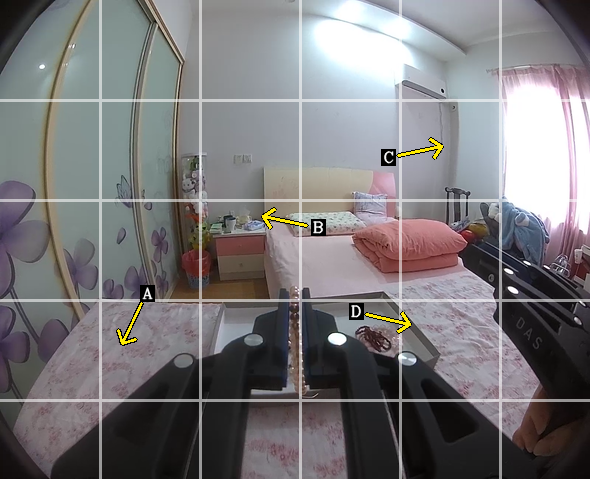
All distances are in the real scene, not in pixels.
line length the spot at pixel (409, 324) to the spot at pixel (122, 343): 0.51 meters.
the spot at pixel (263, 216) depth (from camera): 2.30 meters.
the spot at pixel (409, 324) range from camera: 0.34 meters.
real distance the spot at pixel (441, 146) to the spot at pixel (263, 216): 2.62 meters.
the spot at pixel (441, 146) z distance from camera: 2.48 meters.
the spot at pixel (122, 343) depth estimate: 0.29 meters.
